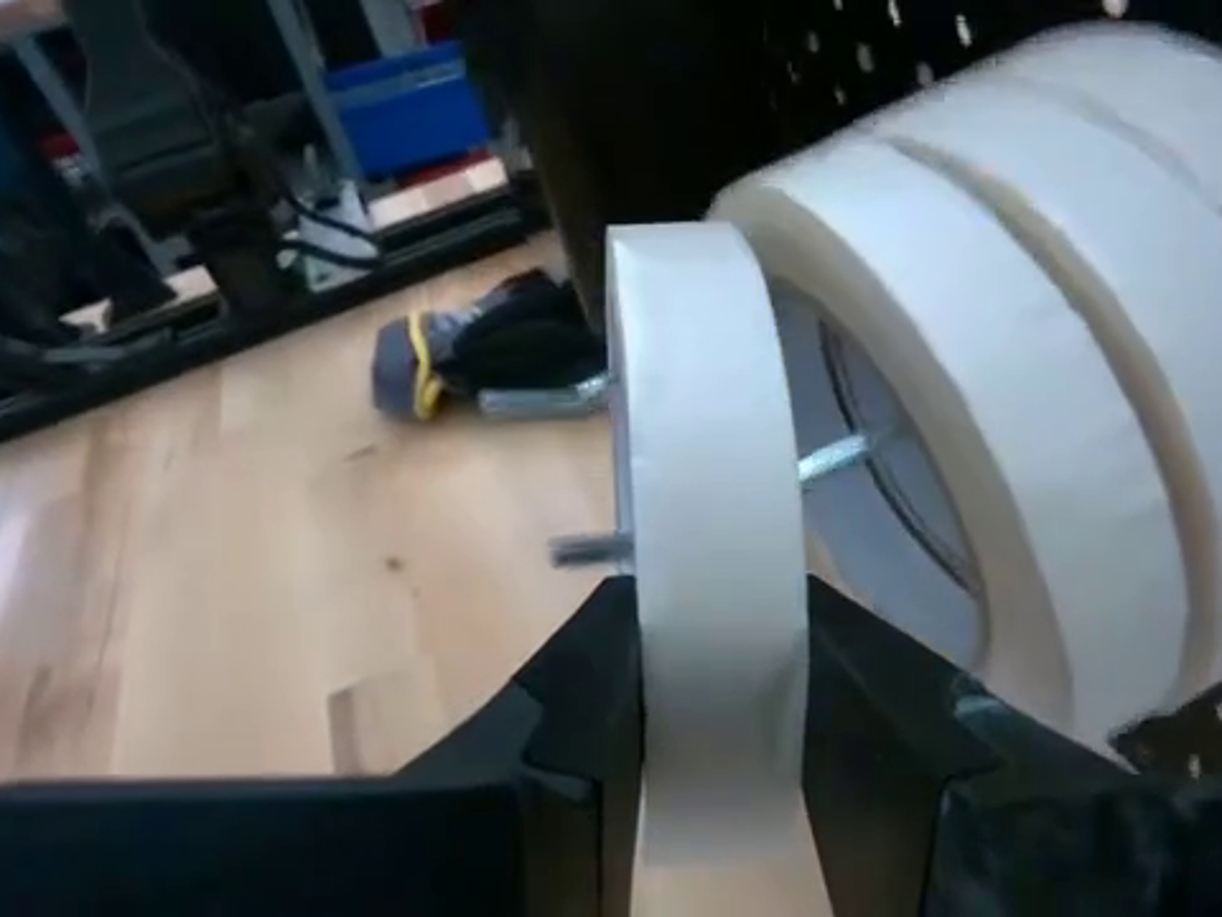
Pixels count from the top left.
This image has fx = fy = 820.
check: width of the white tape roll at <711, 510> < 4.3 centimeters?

Yes.

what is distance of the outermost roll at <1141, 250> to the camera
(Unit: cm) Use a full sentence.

The outermost roll at <1141, 250> has a depth from the camera of 10.0 centimeters.

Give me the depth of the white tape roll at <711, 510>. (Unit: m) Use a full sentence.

In camera coordinates, the white tape roll at <711, 510> has a depth of 0.088 meters.

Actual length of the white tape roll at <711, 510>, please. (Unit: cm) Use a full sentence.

Measured along its longest side, the white tape roll at <711, 510> is about 8.2 centimeters.

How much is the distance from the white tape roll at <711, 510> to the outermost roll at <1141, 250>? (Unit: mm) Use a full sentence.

The segment joining the white tape roll at <711, 510> and the outermost roll at <1141, 250> has a length of 64 millimeters.

